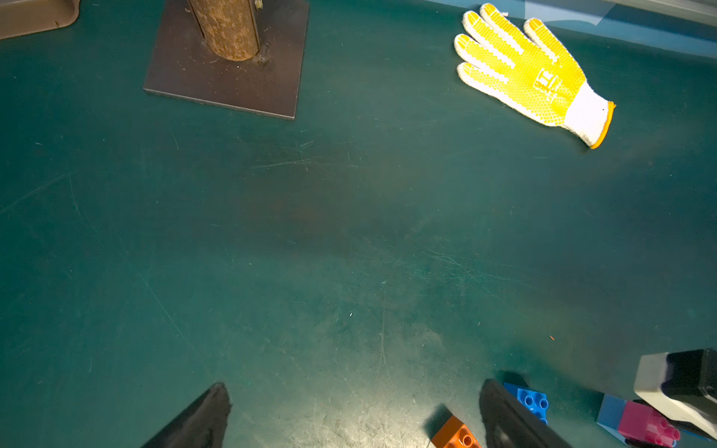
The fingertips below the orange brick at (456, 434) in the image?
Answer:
Nope
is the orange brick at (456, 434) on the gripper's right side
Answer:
Yep
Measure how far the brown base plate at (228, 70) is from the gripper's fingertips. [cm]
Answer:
30.4 cm
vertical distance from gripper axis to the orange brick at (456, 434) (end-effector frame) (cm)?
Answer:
Down: 15.5 cm
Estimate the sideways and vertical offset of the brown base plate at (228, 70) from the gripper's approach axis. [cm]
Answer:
Left: 13.3 cm, up: 11.5 cm
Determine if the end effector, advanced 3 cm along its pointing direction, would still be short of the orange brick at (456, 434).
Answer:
Yep
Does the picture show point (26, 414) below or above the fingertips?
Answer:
Below
